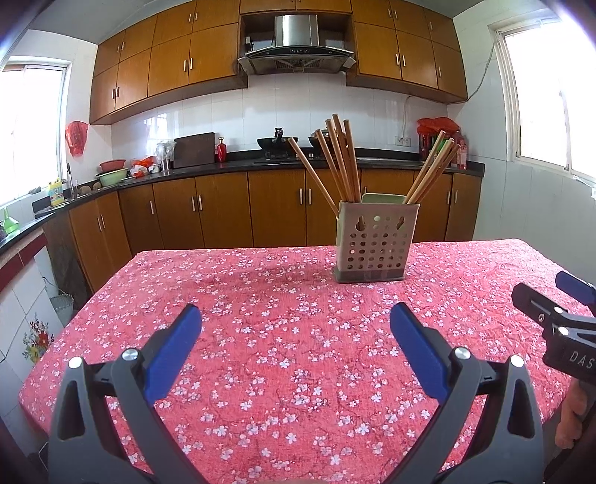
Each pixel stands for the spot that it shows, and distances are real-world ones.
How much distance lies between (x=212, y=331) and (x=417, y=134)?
2376 mm

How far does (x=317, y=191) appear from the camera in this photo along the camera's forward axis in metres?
1.515

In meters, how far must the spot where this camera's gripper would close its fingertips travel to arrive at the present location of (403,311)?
0.061

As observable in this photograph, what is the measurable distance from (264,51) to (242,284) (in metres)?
1.669

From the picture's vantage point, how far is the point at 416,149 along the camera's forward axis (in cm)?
191.0

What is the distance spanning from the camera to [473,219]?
159.8 centimetres

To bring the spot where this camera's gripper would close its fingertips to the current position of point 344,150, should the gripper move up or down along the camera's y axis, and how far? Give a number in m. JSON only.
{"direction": "up", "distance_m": 0.154}

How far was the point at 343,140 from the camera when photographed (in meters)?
0.262

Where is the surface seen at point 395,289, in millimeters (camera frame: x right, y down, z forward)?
(169, 78, 362)

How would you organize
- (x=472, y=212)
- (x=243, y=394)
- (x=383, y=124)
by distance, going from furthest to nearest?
(x=383, y=124)
(x=472, y=212)
(x=243, y=394)

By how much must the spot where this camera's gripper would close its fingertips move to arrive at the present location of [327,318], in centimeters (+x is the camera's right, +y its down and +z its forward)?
(4.3, 7.0, 17.7)

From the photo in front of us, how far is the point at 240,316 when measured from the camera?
1.018 feet

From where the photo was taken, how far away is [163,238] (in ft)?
5.308

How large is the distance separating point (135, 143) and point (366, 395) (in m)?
2.710

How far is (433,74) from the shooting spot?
1.298 m

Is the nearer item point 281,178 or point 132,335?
point 132,335

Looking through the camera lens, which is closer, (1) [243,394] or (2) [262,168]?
(1) [243,394]

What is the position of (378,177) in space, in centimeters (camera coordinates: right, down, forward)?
(57.0, -46.1, 148.3)

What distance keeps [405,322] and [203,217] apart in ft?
5.418

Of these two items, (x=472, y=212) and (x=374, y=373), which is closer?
(x=374, y=373)

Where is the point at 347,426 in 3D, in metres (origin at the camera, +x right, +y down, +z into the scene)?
(0.047, 0.169, 0.157)

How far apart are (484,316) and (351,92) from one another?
210.3 cm

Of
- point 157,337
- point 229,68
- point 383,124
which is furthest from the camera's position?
point 383,124

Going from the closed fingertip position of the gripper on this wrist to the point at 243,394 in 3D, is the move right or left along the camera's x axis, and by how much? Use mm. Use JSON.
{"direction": "left", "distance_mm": 55}

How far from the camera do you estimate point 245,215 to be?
1.563m

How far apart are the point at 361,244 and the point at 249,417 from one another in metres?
0.297

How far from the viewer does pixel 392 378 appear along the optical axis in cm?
20.4
